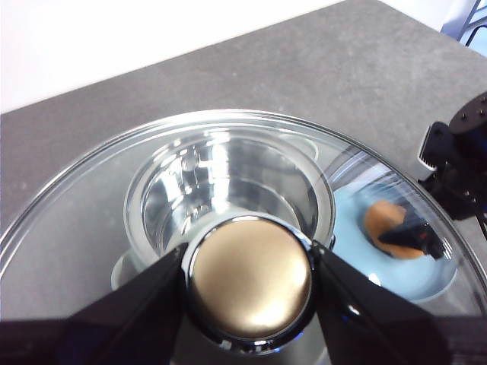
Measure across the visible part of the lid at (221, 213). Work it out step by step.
Physical size ≈ 19.9 cm
Opposite edges: (21, 215), (441, 211)
Apparent size = sqrt((441 - 21)^2 + (215 - 211)^2) = 420 px
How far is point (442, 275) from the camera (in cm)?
48.2
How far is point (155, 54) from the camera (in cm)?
78.4
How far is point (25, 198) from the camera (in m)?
0.56
